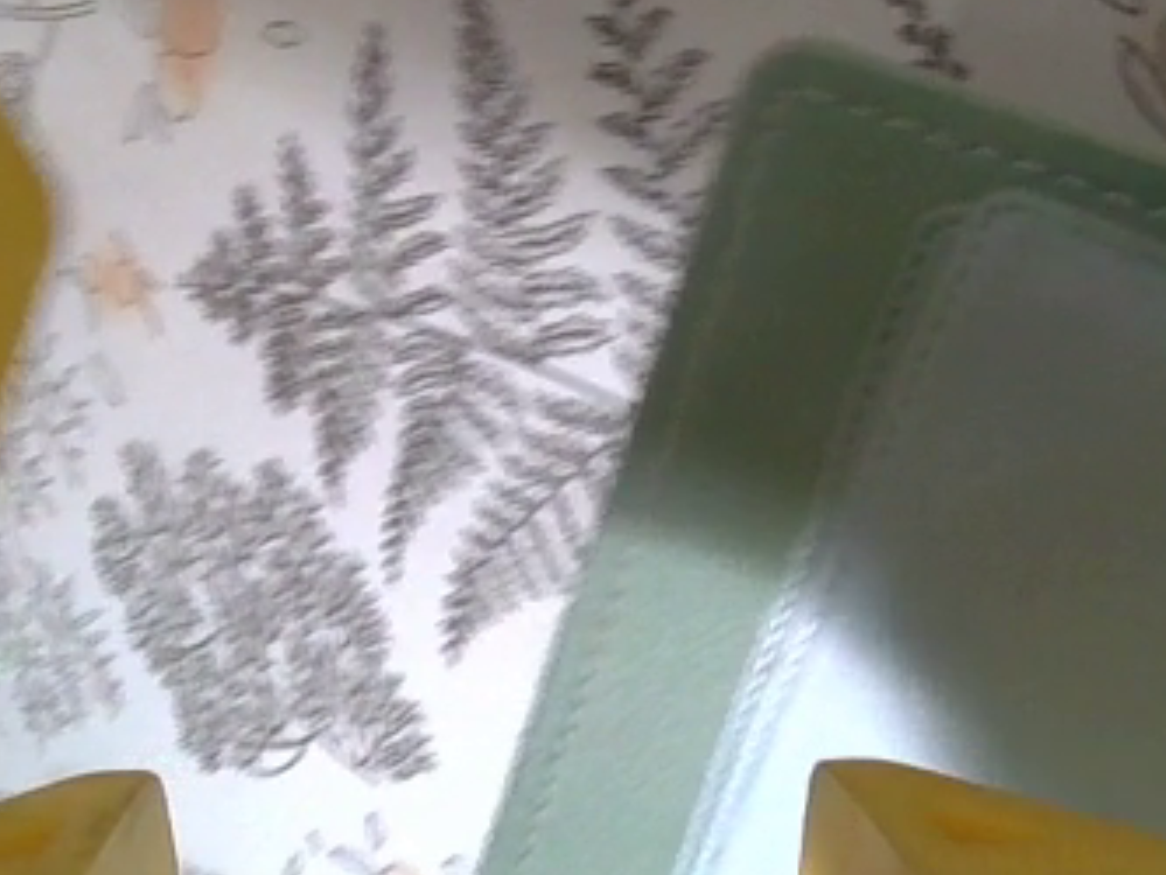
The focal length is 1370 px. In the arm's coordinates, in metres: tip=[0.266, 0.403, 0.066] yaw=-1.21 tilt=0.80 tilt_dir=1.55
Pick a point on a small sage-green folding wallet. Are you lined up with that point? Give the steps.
Small sage-green folding wallet: at (1080, 474)
Spot straight below the gripper: (853, 614)
Error right in the picture ≈ 0.026 m
Error up in the picture ≈ 0.022 m
Picture right, in the arm's axes = (cos(yaw), sin(yaw)) = (cos(-1.21), sin(-1.21)) = (0.353, -0.936)
Picture up, in the arm's axes = (-sin(yaw), cos(yaw)) = (0.936, 0.353)
Move = error right × picture right + error up × picture up = 0.026 × (0.353, -0.936) + 0.022 × (0.936, 0.353) = (0.030, -0.017) m
Target = tip + move = (0.266, 0.403) + (0.030, -0.017) = (0.296, 0.386) m
Length of the move = √(0.030² + (-0.017)²) = 0.034 m
Lined up (within 0.02 m)? 0.034 ≥ 0.02, so no
